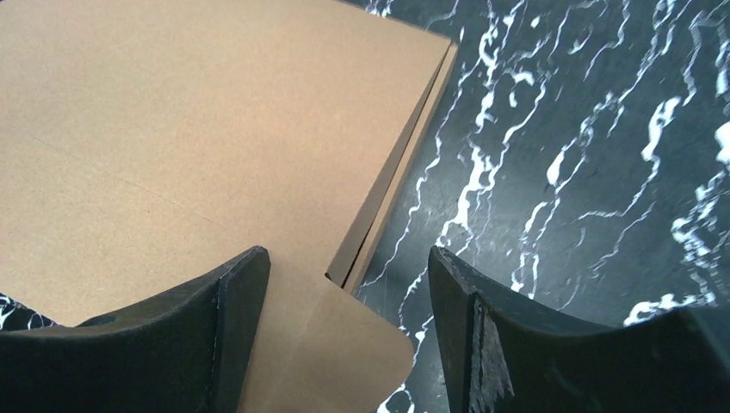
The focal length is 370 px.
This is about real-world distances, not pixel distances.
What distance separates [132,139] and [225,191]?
0.055 meters

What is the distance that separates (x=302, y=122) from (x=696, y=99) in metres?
0.304

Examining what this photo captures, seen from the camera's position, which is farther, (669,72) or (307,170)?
(669,72)

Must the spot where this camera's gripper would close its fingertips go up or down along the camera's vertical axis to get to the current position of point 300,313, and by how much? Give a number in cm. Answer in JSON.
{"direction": "down", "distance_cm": 2.4}

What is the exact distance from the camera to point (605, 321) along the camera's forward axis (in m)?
0.276

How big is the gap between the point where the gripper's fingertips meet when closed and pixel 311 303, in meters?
0.025

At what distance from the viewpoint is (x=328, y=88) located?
0.671 feet

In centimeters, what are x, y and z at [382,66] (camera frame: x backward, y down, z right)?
(-21.7, -8.4, 1.0)

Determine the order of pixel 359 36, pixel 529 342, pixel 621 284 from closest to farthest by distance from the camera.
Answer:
pixel 529 342 < pixel 359 36 < pixel 621 284

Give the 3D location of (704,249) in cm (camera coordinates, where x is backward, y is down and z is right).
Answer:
(-27.3, 2.9, 25.1)

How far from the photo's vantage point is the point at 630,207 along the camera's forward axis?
281 millimetres

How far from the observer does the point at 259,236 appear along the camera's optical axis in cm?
16.3

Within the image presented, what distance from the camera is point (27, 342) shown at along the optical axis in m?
0.043

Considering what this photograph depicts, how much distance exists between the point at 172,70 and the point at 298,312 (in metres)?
0.149

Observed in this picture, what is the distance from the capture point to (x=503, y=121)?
297 millimetres

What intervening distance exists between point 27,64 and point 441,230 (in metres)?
0.274

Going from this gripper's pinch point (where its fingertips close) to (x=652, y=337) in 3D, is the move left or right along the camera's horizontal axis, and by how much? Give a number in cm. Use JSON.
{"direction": "right", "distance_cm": 3.9}

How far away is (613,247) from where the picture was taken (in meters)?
0.280

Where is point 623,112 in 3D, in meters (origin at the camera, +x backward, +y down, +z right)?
(-0.288, -0.077, 0.201)

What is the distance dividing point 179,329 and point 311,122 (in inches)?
5.35

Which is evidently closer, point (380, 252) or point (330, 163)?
point (330, 163)

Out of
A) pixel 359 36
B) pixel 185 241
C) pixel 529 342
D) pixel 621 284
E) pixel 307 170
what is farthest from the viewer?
pixel 621 284

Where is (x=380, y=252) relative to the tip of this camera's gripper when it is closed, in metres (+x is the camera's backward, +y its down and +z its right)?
(-0.148, 0.016, 0.020)

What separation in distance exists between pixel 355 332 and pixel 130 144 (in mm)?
138

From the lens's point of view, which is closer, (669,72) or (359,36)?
(359,36)

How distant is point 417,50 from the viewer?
8.93 inches

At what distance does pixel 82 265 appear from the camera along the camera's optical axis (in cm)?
15.0
